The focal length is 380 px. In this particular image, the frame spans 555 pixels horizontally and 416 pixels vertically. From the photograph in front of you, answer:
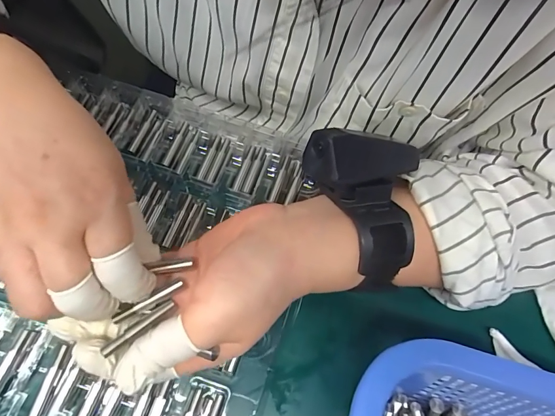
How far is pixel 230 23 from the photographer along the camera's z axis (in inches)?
10.76

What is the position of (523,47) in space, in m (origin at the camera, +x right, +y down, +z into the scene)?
(0.131, -0.085, 0.199)

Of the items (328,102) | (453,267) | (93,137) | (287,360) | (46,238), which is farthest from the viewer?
(328,102)

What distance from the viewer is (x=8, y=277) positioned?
0.17 meters

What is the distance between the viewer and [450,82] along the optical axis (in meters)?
0.24

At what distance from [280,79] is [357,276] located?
17.1 centimetres

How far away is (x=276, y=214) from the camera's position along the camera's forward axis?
0.21 m

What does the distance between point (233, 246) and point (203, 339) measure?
0.05 meters

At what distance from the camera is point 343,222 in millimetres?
206

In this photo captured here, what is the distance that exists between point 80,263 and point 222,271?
6.5 cm

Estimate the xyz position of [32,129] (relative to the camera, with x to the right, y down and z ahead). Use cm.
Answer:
(-11.8, -3.8, 18.1)

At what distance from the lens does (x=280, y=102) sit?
328 mm

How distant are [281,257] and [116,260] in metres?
0.08

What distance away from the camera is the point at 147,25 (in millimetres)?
314

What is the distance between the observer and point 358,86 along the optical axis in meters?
0.26

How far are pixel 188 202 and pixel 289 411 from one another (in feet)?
0.52

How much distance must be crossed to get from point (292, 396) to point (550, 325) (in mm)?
188

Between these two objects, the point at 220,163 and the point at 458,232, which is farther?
the point at 220,163

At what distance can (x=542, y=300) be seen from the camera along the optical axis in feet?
0.89

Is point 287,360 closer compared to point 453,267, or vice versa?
point 453,267

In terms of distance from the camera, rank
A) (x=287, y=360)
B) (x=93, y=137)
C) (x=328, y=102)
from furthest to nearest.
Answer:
(x=328, y=102) → (x=287, y=360) → (x=93, y=137)

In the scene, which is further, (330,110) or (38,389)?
(330,110)

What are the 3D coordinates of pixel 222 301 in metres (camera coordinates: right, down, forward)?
(-0.025, 0.044, 0.174)
